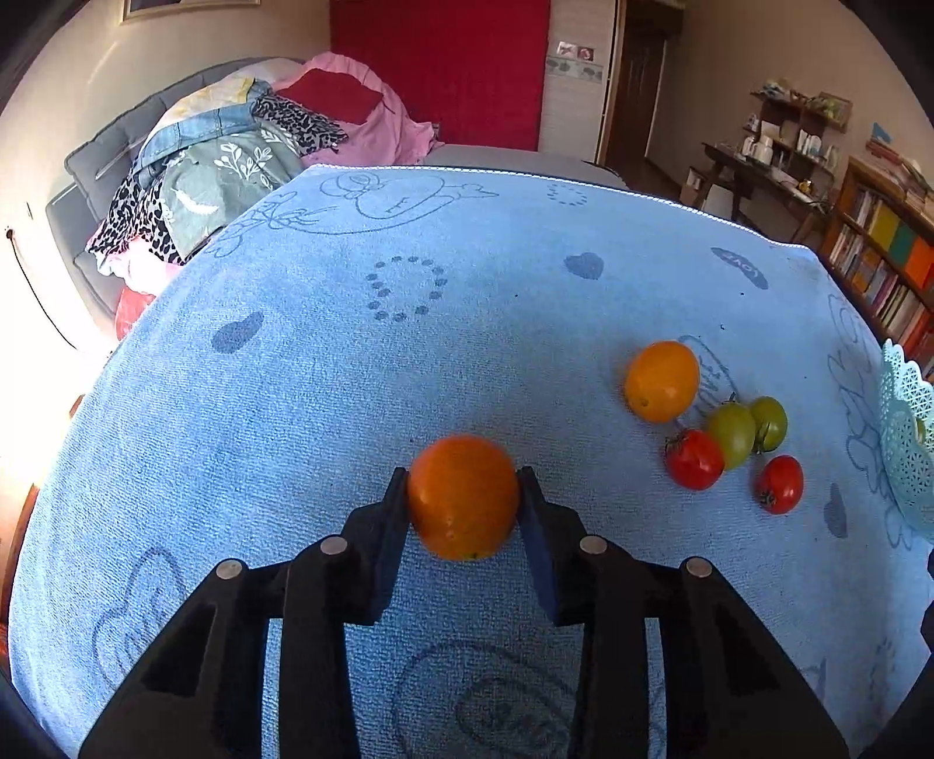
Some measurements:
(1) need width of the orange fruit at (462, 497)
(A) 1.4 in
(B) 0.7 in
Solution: (A)
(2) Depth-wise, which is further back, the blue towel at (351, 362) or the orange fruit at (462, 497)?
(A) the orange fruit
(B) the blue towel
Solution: (B)
